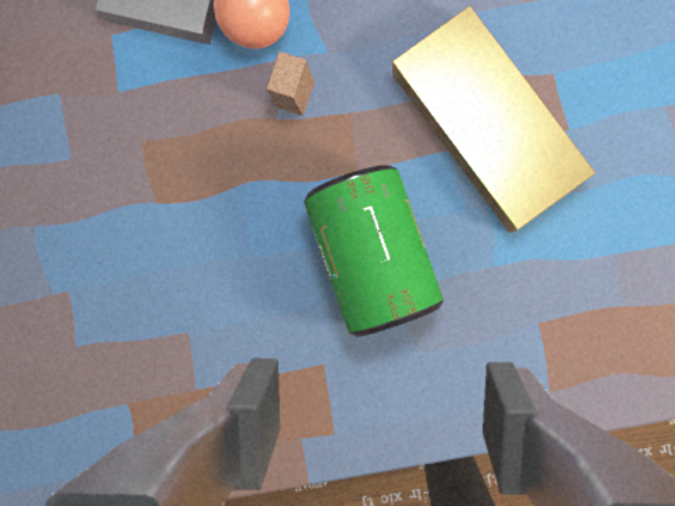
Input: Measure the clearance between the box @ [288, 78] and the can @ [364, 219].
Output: 0.068m
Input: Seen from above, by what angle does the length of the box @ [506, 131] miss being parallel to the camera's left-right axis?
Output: 54°
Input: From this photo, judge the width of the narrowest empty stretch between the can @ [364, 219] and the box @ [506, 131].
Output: 0.046m
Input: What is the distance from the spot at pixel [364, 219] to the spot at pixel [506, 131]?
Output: 0.133m
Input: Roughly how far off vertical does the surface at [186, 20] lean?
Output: 90°
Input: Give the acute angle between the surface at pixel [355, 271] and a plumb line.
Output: 64°
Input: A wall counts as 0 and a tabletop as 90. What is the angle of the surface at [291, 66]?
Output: 90°
